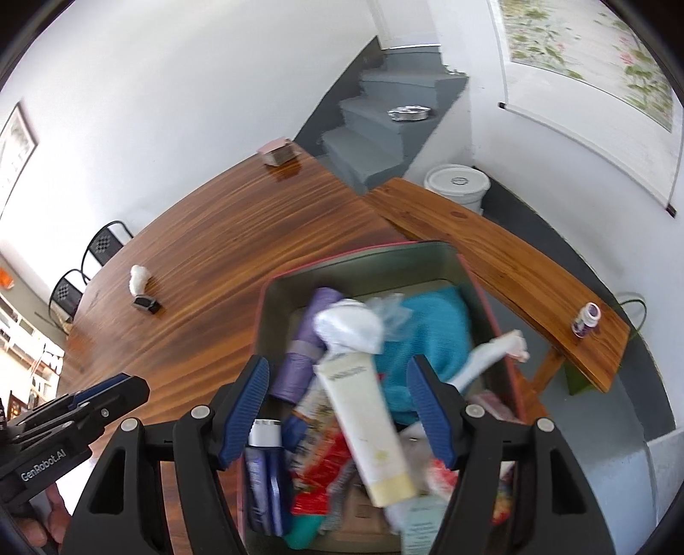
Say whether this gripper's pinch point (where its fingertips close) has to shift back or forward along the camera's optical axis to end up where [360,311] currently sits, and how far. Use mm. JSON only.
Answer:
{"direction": "forward", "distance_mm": 32}

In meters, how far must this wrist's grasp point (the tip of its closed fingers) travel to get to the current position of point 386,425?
0.04

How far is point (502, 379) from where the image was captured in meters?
0.14

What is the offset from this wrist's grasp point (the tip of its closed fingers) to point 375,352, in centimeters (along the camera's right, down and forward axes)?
(2.2, 0.1, 2.9)

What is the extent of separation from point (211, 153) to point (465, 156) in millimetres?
1683

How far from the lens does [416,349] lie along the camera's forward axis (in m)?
0.16

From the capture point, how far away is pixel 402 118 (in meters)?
0.98

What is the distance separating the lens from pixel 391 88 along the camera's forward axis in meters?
1.18

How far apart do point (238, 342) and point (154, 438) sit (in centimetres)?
22.9

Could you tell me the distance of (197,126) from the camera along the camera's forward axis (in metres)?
1.39

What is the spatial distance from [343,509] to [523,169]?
1.26 meters

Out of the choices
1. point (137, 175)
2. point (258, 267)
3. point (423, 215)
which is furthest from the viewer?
point (137, 175)

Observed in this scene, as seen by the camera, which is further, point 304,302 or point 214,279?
point 214,279

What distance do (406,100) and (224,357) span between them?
149.2cm

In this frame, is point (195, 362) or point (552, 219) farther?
point (552, 219)

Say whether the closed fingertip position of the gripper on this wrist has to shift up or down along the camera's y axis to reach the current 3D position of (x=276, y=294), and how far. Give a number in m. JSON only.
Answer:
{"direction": "up", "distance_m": 0.034}

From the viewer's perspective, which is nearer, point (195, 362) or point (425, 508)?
point (425, 508)

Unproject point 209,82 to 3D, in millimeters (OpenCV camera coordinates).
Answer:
(-860, -1412, 1189)

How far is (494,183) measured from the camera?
3.522 feet

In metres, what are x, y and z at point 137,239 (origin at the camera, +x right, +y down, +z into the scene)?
(-0.662, -0.173, 0.675)

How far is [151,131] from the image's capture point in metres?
1.26

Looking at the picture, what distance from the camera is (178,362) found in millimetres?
290

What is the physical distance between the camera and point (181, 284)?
1.304 feet

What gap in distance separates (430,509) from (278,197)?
496mm

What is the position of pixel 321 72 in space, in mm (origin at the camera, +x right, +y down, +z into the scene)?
(-109, -1539, 1363)

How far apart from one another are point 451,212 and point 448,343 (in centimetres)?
72.8

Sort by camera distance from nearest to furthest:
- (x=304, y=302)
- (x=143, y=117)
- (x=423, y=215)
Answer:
(x=304, y=302), (x=423, y=215), (x=143, y=117)
